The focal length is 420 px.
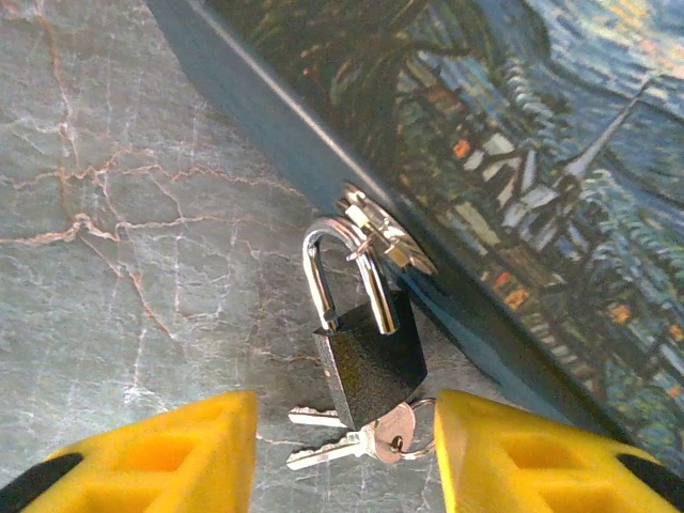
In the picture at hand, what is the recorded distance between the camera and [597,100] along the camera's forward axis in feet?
0.23

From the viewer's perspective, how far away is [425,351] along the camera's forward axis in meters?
0.14

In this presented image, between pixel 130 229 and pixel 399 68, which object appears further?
pixel 130 229

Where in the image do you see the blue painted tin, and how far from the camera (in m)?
(513,140), 0.067 m

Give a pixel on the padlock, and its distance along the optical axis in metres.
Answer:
[369,364], 0.103 metres

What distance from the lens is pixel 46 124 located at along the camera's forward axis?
126 millimetres

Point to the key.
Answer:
[347, 436]

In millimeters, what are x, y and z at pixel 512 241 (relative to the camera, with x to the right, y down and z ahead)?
(26, -2, 66)

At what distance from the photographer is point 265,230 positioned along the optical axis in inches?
5.21

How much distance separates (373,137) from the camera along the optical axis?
6.5 cm

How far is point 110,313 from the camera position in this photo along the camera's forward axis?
125 mm

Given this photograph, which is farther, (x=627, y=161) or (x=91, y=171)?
(x=91, y=171)

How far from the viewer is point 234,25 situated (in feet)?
0.22

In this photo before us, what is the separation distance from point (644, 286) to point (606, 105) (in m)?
0.03

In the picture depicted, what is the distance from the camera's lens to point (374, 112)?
0.07 meters

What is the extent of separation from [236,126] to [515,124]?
3.58 inches

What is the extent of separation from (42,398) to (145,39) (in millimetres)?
114

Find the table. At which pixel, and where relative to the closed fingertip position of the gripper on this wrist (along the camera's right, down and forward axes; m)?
(119, 214), offset (-0.070, -0.047, 0.034)

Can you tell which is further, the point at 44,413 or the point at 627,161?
the point at 44,413

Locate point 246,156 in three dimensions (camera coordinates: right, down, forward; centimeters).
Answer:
(-3.2, -3.1, 13.3)

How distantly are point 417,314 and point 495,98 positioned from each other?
0.272 ft
